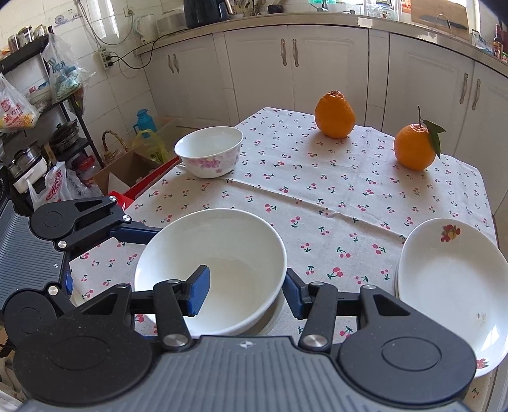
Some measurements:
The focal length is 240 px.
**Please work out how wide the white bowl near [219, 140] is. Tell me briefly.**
Width-wise, the white bowl near [219, 140] comes in at 9.1 centimetres.

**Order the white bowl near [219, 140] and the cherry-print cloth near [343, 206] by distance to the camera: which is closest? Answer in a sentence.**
Between the cherry-print cloth near [343, 206] and the white bowl near [219, 140], the nearer to the camera turns out to be the cherry-print cloth.

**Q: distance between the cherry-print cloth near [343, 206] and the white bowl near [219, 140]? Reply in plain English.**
Straight-line distance, the cherry-print cloth near [343, 206] to the white bowl near [219, 140]: 23.8 centimetres.

